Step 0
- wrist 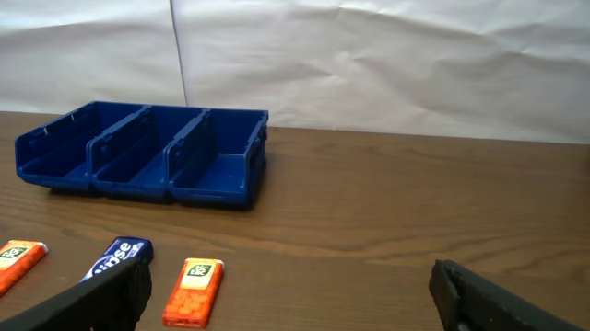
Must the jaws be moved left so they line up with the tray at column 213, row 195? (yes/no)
Yes
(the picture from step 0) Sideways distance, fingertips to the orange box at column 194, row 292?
Left by 8.9 cm
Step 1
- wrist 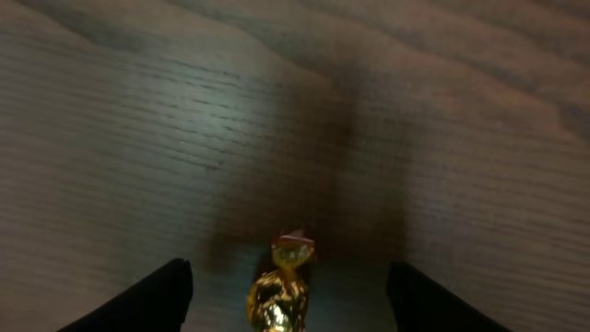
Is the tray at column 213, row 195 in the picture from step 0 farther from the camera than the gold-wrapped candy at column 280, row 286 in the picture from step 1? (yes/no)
Yes
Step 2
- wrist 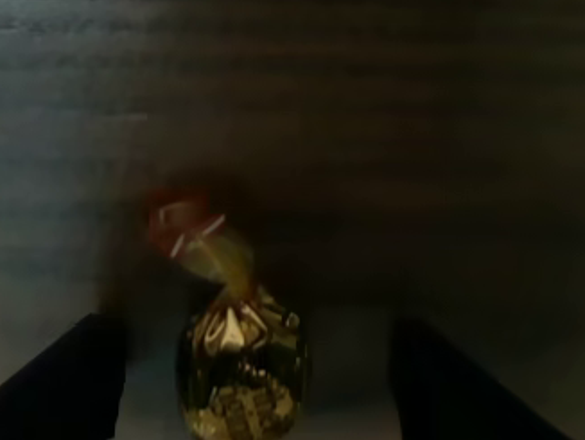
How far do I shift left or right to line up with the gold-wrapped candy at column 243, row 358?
Left by 0.3 cm
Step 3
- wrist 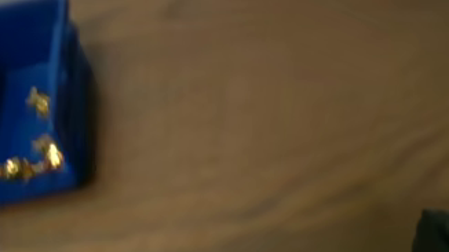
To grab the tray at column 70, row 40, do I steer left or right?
Left
